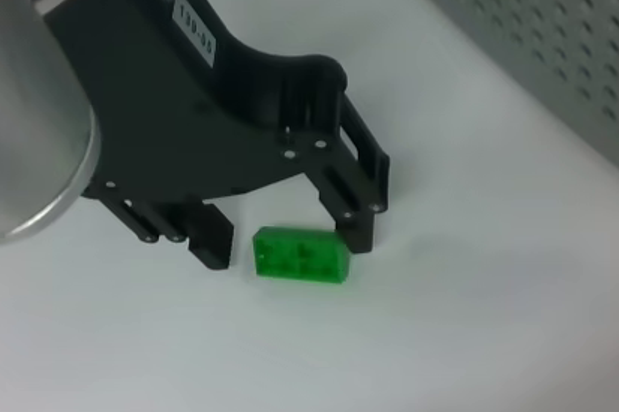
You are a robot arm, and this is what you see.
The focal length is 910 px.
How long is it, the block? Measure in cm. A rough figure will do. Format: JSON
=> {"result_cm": 3}
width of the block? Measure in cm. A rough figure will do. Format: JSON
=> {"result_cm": 2}
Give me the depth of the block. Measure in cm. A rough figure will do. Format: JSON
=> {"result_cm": 31}
